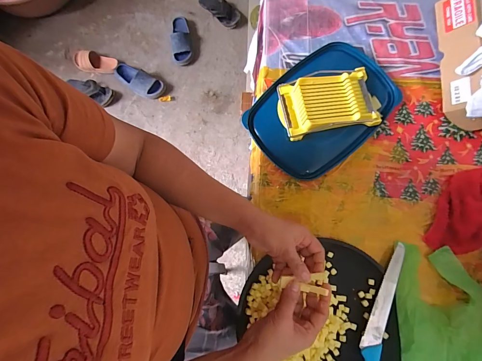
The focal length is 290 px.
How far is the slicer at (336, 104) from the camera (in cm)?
59.5
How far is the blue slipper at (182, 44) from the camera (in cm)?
152.6
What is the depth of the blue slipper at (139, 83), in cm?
145.9
